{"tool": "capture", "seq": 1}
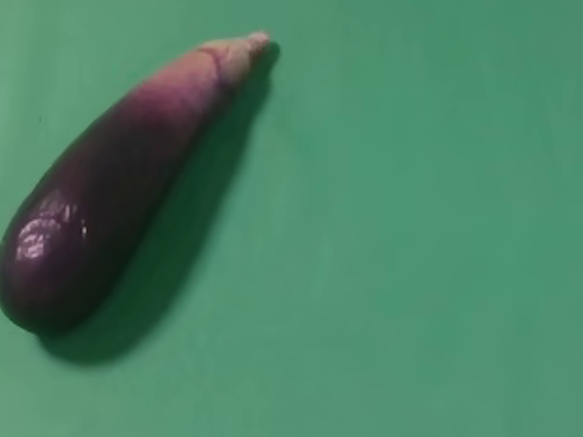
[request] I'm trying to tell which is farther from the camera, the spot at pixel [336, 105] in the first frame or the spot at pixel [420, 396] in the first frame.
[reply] Looks like the spot at pixel [336, 105] in the first frame.
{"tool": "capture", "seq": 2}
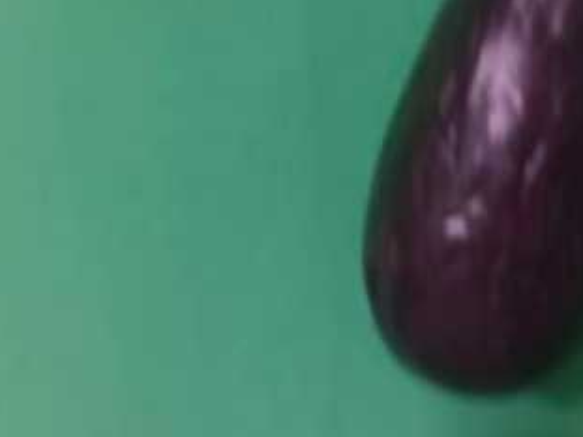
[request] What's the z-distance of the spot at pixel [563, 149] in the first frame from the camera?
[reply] The camera is 45.4 cm from the spot at pixel [563, 149] in the first frame.
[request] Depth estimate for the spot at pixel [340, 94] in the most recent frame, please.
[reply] It's about 20.3 cm away.
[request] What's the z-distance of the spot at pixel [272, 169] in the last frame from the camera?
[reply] I'd estimate 20.7 cm.
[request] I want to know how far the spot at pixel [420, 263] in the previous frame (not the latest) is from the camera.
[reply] About 42.5 cm from the camera.
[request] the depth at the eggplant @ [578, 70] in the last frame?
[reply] It's 15.8 cm away.
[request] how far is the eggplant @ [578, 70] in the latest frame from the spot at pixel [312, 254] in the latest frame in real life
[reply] ~6.7 cm
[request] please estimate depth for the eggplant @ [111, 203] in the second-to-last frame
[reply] Roughly 41.5 cm from the viewpoint.
